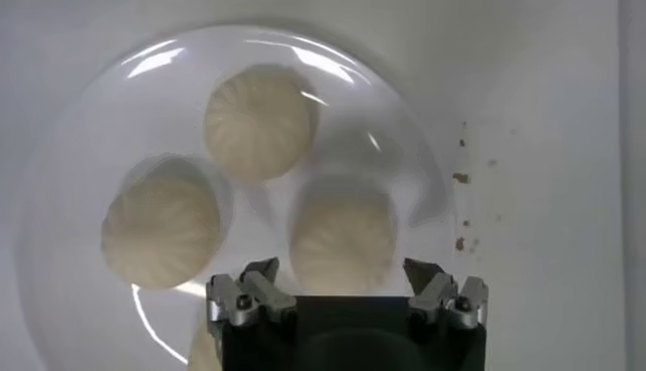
Question: Please determine how far apart the spot at pixel (x=141, y=357) and the steamed bun at pixel (x=342, y=244) are. Reply in plain English.
Answer: ~171 mm

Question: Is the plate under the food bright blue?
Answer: No, the plate is white.

Question: Please tell me the depth of the spot at pixel (x=29, y=283) as seen from the camera. Reply in plain English.
Answer: Estimated at 240 mm.

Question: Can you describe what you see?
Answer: I see pale, pleated buns on a shiny white plate, with my dark gripper reaching in from the bottom and some brown crumbs on the white surface to the right.

Question: Estimate depth: the steamed bun at pixel (x=342, y=244). Reply in plain English.
Answer: Maybe 237 mm.

